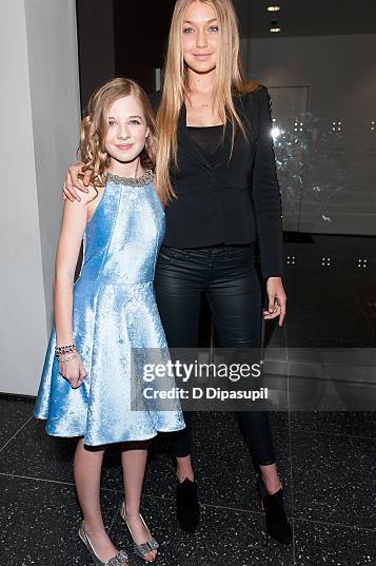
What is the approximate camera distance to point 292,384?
289 cm

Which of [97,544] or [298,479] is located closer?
[97,544]

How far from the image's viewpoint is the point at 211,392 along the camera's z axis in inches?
111

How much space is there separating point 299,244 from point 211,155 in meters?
1.47

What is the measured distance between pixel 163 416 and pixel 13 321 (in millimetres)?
1315

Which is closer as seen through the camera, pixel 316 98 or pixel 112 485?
pixel 112 485

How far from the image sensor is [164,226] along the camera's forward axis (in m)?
1.51

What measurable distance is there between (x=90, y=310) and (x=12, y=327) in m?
1.28

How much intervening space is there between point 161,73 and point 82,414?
1.77 m

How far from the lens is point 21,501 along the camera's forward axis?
1.93 metres

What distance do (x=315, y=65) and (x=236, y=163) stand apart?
137cm

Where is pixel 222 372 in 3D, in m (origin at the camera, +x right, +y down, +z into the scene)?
(0.20, 0.52, 2.80)

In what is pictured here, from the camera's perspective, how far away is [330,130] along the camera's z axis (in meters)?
2.64

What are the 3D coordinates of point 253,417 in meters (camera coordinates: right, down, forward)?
(0.24, 0.49, 1.77)

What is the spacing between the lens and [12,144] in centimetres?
224

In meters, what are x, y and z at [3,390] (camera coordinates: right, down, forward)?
(-1.03, 0.60, 2.67)

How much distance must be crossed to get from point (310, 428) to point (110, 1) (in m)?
2.41

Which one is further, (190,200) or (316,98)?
(316,98)

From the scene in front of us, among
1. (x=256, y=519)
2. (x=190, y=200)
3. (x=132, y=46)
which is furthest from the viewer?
(x=132, y=46)

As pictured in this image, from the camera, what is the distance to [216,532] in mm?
1793

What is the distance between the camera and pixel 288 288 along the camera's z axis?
3.02 meters

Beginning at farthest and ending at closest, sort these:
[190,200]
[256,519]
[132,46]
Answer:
1. [132,46]
2. [256,519]
3. [190,200]

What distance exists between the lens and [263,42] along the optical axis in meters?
2.44
